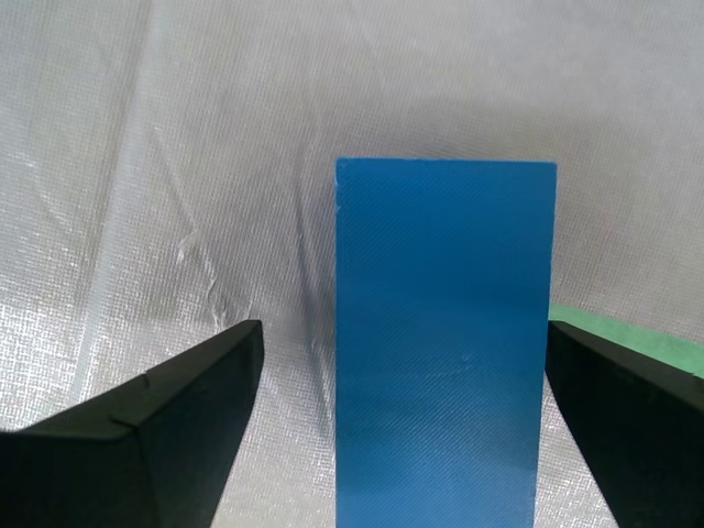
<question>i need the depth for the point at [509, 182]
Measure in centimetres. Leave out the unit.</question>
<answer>7.5</answer>
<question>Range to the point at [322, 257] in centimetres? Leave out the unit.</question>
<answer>11.6</answer>
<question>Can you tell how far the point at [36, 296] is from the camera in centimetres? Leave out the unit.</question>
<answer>11.5</answer>
